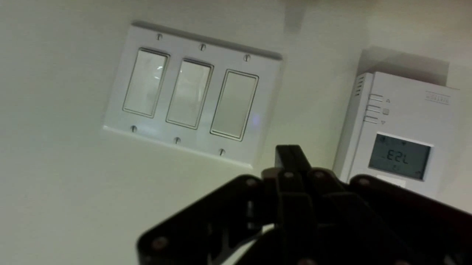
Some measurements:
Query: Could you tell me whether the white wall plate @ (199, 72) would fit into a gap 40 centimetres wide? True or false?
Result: True.
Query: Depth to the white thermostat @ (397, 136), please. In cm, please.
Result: Approx. 25.2 centimetres.
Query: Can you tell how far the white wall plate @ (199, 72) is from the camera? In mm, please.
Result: Approx. 277 millimetres.
